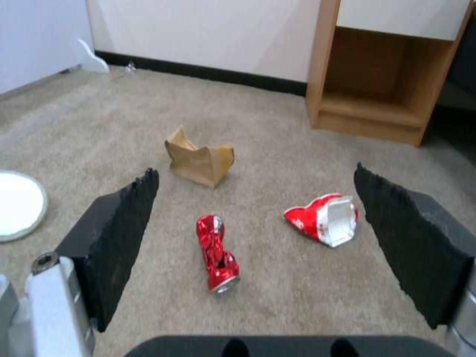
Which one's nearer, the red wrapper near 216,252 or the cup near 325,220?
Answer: the red wrapper
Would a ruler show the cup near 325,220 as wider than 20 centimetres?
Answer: no
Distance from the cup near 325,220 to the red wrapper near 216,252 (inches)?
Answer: approximately 9.3 inches
